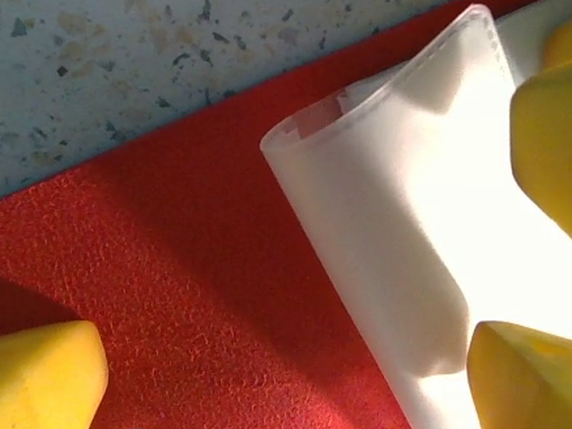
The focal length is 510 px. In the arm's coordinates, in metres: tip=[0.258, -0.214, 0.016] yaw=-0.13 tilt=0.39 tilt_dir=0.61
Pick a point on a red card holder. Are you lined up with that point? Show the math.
Red card holder: at (170, 242)
Going straight down, the gripper lands at: (270, 328)
Offset right in the picture: about -0.019 m
Offset up in the picture: about 0.019 m
Picture right, in the arm's axes = (cos(yaw), sin(yaw)) = (cos(-0.13), sin(-0.13)) = (0.992, -0.130)
Picture up, in the arm's axes = (-sin(yaw), cos(yaw)) = (0.130, 0.992)
Move = offset right * picture right + offset up * picture up = -0.019 * (0.992, -0.130) + 0.019 * (0.130, 0.992) = (-0.016, 0.021) m
Goal = tip + move = (0.258, -0.214) + (-0.016, 0.021) = (0.242, -0.193) m
Length of the move = sqrt((-0.016)^2 + 0.021^2) = 0.026 m
Lined up (within 0.02 m)? 0.026 >= 0.02, so no
